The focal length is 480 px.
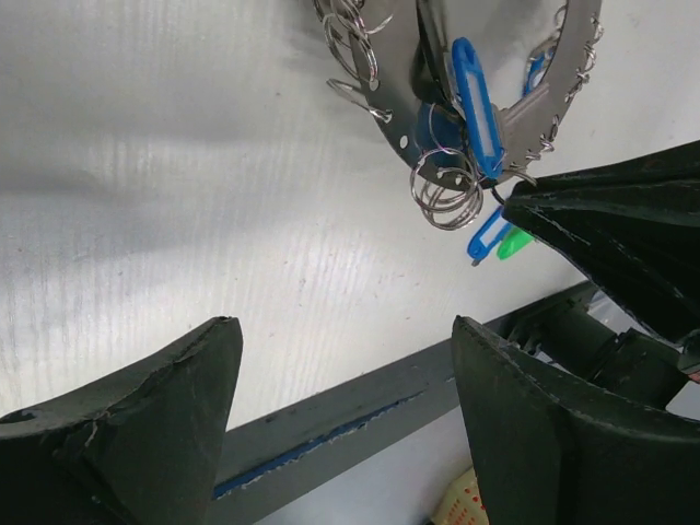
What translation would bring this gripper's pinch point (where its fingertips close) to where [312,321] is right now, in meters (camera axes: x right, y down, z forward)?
(-0.018, 0.012, 0.104)

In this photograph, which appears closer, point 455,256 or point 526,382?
point 526,382

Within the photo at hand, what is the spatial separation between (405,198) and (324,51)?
95 mm

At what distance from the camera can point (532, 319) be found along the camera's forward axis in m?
0.491

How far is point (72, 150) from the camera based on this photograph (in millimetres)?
135

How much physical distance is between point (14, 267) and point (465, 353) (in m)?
0.135

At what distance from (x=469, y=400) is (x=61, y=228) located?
0.130m

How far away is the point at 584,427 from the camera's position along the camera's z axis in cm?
6.6

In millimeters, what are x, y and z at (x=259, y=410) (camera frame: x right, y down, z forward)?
(-51, 83, 267)

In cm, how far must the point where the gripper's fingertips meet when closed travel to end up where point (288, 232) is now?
7.1

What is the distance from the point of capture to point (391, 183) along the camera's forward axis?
0.764ft

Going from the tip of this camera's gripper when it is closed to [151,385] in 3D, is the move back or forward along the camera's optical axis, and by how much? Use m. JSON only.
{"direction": "back", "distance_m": 0.060}

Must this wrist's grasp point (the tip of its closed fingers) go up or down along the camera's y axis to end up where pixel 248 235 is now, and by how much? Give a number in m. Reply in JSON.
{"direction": "up", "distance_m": 0.030}

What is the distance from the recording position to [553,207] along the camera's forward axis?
17.6 cm

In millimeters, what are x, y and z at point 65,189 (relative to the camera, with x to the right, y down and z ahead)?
(-84, -21, 139)

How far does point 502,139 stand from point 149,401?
0.154 m

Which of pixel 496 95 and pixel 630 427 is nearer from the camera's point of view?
pixel 630 427

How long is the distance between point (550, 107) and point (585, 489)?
0.173 m

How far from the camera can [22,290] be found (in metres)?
0.146

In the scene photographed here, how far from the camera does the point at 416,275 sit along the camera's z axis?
0.973 ft

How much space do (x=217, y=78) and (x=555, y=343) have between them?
0.461 metres

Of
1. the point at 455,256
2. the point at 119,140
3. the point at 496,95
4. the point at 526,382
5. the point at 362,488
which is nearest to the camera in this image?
the point at 526,382

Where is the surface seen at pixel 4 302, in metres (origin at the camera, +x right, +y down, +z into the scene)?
(-0.107, 0.012, 0.145)

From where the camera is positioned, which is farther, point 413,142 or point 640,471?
point 413,142

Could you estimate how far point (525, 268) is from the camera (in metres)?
0.410

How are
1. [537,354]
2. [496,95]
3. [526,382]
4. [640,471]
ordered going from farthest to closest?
[537,354] → [496,95] → [526,382] → [640,471]

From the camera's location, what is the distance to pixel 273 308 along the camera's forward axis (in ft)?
0.746
